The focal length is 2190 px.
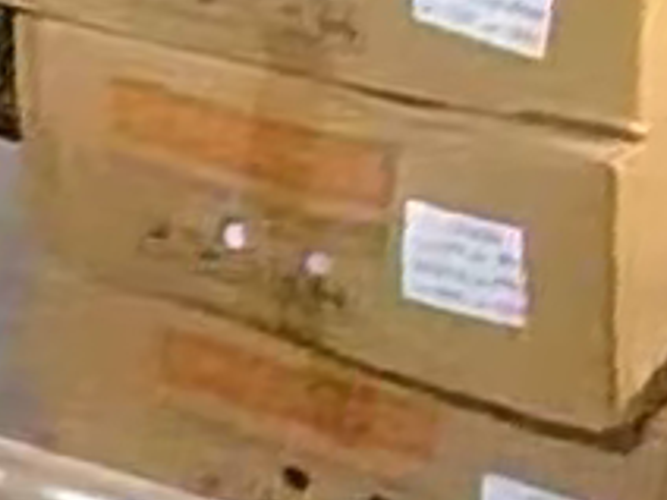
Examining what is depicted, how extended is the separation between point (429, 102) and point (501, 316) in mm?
129

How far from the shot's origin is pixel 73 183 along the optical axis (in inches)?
56.52

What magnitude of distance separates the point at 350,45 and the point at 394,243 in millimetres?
124

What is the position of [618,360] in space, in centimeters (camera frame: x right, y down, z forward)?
(15.1, 5.8, 119.3)

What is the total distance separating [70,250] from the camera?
1.466 meters

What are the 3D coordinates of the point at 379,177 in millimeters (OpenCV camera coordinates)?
(26, -42, 1265)

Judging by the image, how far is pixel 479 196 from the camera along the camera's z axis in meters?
1.218

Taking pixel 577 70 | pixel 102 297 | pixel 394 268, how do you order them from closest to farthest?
1. pixel 577 70
2. pixel 394 268
3. pixel 102 297

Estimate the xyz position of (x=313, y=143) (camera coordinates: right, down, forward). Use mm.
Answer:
(-12, -62, 1283)

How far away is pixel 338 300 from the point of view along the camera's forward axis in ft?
4.345

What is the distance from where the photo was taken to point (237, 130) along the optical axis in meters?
1.319

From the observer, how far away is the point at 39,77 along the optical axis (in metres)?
1.403

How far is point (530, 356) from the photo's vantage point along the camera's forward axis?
1.247m

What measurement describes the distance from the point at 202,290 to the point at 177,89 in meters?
0.136

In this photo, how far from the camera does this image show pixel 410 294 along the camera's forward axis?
128.4 cm

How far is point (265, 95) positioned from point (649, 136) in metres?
0.239

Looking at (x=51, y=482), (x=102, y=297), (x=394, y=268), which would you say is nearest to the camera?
(x=51, y=482)

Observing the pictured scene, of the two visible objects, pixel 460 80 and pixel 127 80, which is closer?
pixel 460 80

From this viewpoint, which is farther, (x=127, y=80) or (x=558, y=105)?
(x=127, y=80)

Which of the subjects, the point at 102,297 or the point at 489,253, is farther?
the point at 102,297

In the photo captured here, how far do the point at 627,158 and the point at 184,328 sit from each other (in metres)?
0.375

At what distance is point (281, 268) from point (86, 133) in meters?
0.165

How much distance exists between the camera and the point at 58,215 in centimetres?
145.4
